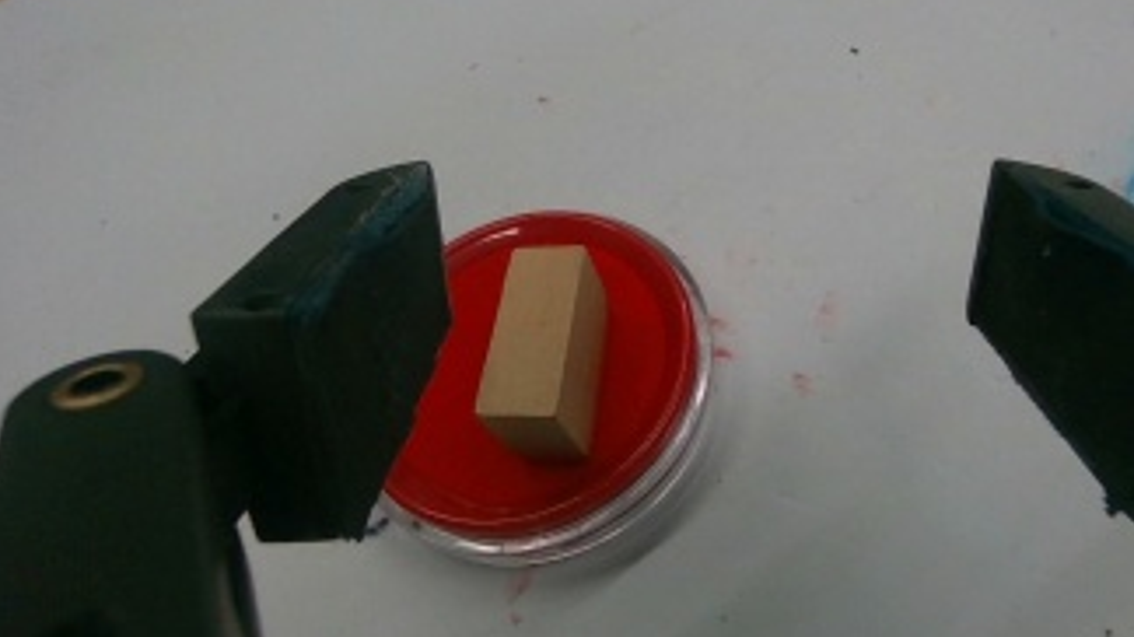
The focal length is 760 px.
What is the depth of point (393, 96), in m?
0.239
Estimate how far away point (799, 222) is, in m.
0.186
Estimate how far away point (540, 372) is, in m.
0.133
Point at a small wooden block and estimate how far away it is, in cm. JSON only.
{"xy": [540, 372], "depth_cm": 13.3}
